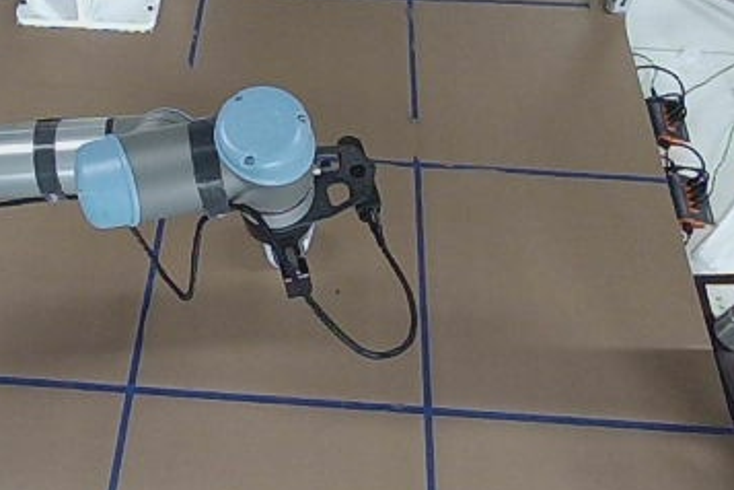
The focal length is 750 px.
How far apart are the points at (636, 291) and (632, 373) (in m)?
0.133
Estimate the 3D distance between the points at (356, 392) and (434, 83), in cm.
58.6
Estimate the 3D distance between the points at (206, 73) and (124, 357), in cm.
53.9
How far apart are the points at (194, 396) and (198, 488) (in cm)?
11.8
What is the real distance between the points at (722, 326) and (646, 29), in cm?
71.9
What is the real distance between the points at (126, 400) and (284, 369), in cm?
21.8
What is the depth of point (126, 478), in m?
0.958
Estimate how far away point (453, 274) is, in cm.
112.3
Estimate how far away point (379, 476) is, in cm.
95.8
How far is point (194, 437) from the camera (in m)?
0.986
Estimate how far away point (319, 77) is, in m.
1.347
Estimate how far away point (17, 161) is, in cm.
71.7
